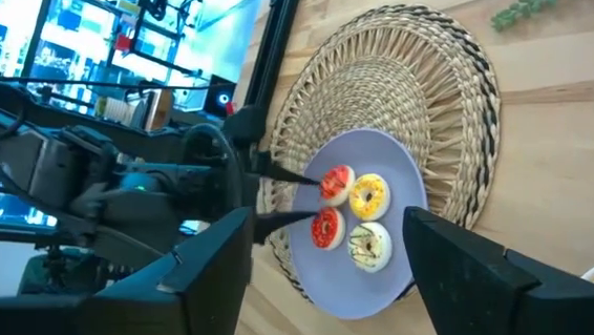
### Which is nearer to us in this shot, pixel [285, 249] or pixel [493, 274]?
pixel [493, 274]

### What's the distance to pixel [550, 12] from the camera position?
0.270 m

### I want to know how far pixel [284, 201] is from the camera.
0.513 m

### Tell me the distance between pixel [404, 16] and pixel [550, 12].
0.156 m

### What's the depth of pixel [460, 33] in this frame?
0.330 m

